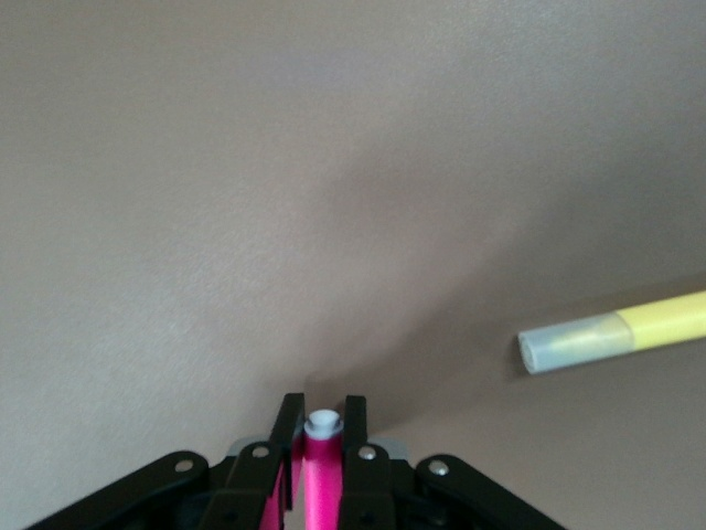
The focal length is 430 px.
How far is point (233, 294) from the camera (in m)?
0.166
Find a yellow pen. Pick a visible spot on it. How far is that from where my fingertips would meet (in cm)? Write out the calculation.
Where the fingertips would meet: at (327, 422), depth ≈ 16.4 cm
Yellow pen: at (617, 331), depth ≈ 15.1 cm
Forward = object depth - fingertip depth = 15.1 - 16.4 = -1.3 cm
Right of the fingertips ≈ 10.4 cm
Down from the fingertips ≈ -3.6 cm
Distance = √(forward² + right² + down²) = √((-1.3)² + 10.4² + (-3.6)²) = 11.1 cm
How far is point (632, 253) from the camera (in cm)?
15.9
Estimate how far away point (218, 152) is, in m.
0.162
